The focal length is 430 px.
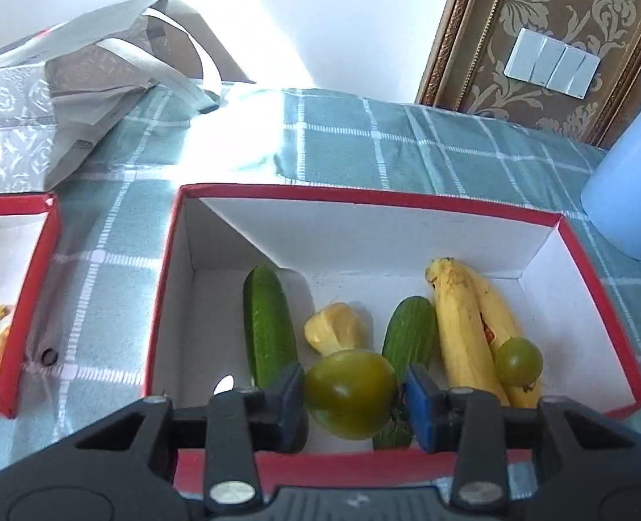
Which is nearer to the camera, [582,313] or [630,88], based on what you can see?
[582,313]

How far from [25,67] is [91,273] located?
195 mm

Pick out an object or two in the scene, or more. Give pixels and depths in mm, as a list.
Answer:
- big red box (592,300): 276 mm
- small green tomato (519,361): 260 mm
- yellow chunk (334,329): 286 mm
- smaller red box (16,323): 253 mm

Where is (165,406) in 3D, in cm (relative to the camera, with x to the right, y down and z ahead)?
(-3.7, 3.4, 9.2)

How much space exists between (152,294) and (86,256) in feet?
0.251

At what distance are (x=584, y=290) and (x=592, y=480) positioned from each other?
0.939ft

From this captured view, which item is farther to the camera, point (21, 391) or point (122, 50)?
point (122, 50)

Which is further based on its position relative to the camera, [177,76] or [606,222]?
[606,222]

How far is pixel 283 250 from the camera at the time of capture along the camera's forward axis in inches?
13.06

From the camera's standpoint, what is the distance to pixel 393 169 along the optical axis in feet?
1.522

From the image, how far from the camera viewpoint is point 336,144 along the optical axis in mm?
474

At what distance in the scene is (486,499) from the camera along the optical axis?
0.055 meters

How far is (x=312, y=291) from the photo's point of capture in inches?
13.48

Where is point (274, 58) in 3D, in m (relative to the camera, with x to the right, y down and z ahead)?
(-0.083, -0.342, 0.661)

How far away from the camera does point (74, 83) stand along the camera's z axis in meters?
0.456

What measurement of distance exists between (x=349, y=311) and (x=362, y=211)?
0.073m

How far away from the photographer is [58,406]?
9.81 inches

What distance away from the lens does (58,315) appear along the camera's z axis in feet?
0.955
